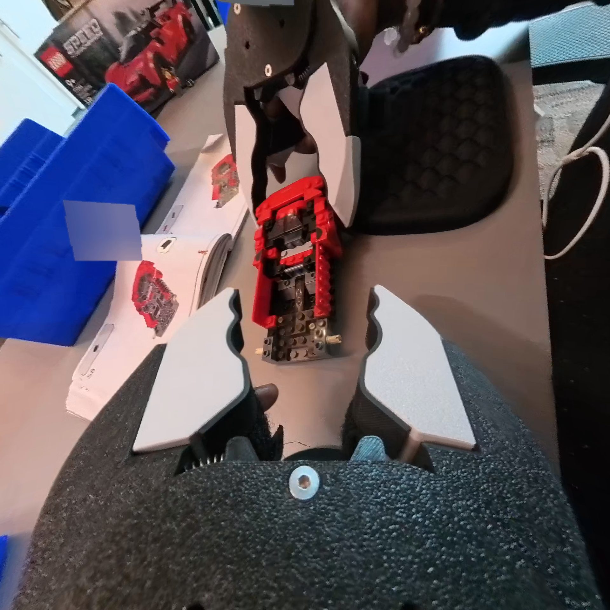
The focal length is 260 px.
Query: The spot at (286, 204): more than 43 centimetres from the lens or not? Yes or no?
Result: No.
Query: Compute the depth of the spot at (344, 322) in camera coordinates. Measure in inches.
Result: Approximately 7.1 inches.
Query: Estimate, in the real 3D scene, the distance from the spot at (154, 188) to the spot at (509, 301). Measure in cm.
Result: Approximately 39.9 centimetres.
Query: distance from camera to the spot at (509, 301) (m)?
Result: Approximately 0.149 metres.
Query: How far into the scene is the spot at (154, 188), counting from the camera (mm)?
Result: Approximately 338 millimetres.
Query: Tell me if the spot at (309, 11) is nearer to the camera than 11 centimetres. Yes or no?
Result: No.
